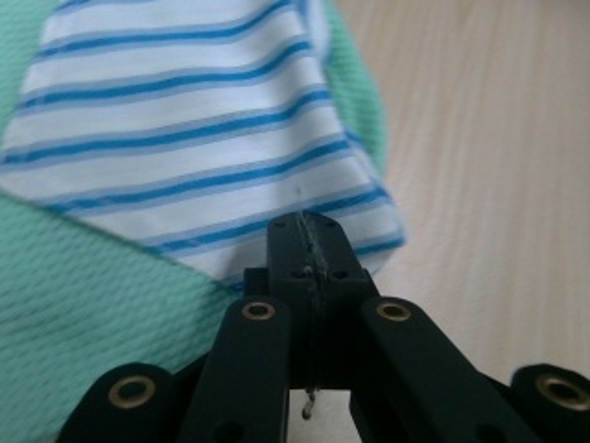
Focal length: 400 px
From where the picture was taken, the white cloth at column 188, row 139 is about 12.8 centimeters away.
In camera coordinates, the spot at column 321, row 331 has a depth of 7.8 centimeters.
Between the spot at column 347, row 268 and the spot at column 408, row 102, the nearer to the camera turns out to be the spot at column 347, row 268.
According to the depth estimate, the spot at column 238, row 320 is 6.8 centimeters from the camera.
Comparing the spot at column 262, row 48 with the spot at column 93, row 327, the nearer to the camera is the spot at column 93, row 327.
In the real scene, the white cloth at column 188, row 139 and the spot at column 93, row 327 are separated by 6.4 centimeters, point to point.
